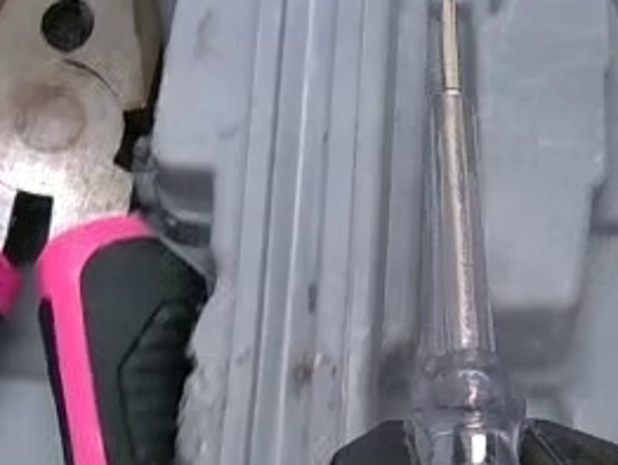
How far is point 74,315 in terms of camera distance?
120 millimetres

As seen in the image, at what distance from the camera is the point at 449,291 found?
0.369 feet

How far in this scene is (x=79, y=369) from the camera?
118 millimetres

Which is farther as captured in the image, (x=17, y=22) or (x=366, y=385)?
(x=17, y=22)

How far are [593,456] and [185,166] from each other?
0.07m

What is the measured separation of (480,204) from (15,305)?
0.07 m

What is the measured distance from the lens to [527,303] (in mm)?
122

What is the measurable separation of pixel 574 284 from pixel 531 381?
1.5cm

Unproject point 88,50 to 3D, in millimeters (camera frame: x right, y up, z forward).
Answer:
(-31, 25, 140)

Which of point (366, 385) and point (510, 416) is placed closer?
point (510, 416)

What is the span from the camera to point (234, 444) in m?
0.11

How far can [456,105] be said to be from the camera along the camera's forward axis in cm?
13.1

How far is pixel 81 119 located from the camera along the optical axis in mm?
136

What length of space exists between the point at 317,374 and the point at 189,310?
0.02 metres

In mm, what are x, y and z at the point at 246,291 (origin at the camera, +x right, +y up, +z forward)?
(-8, -8, 122)

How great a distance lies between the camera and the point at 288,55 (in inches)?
5.42

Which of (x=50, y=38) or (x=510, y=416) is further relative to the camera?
(x=50, y=38)

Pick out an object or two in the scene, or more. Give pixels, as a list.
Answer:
- clear-handled screwdriver (446, 220)
